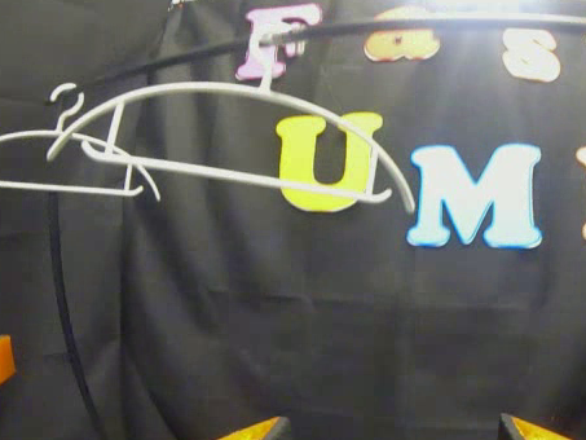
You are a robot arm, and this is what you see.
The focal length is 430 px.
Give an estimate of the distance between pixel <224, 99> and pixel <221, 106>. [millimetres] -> 31 mm or so.
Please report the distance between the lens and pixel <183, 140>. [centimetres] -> Roughly 125.0 cm.
